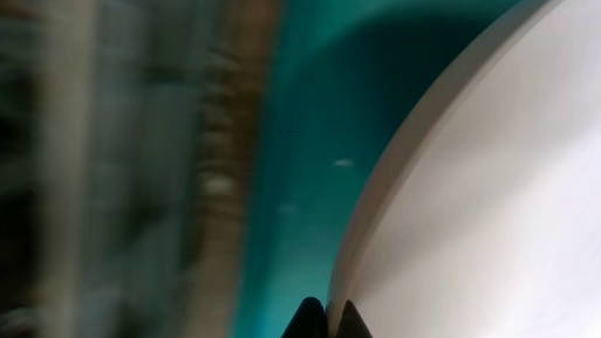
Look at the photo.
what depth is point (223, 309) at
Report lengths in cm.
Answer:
22.3
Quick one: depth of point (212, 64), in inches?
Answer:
7.2
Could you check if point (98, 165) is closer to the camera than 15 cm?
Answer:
no
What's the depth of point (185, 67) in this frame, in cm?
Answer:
18.3
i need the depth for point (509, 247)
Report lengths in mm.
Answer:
121
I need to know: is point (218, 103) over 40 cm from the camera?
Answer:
no
